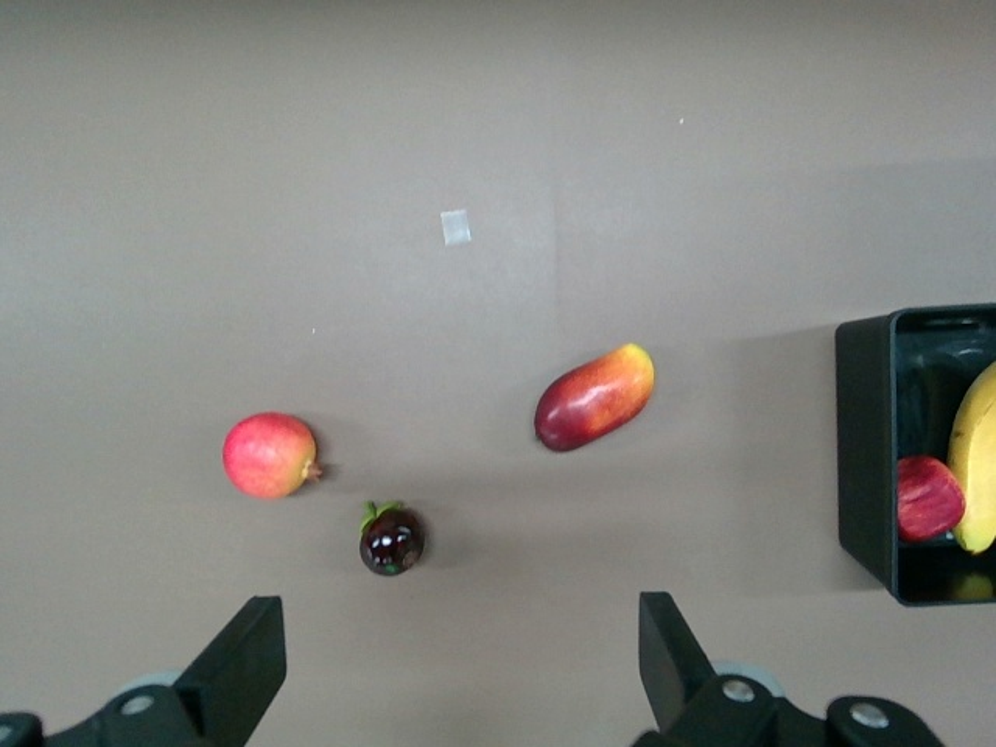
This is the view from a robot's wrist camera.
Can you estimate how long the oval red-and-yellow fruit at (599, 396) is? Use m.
0.114 meters
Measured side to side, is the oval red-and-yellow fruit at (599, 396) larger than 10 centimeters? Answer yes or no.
No
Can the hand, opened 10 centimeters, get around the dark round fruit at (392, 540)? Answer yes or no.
Yes
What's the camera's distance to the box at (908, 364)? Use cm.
56.3 centimeters
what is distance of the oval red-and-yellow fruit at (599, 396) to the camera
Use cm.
51.5 centimeters
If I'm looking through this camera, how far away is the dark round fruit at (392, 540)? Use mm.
533 millimeters
